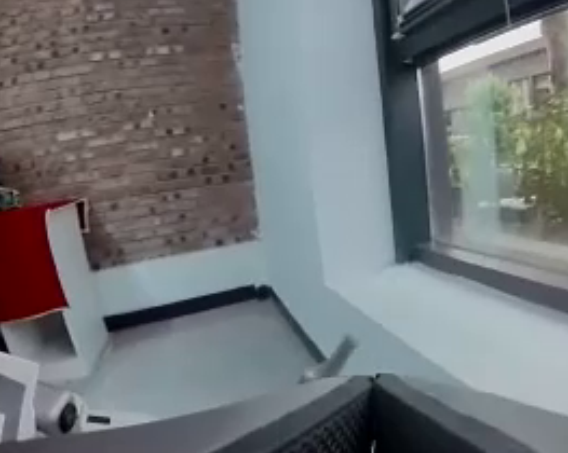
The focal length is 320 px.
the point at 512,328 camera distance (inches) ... 18.4
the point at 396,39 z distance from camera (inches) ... 32.2
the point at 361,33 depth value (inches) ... 33.4
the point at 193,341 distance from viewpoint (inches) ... 61.1
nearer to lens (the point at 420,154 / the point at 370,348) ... point at 370,348
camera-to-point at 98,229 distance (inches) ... 70.0
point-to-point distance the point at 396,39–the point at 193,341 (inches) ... 59.2
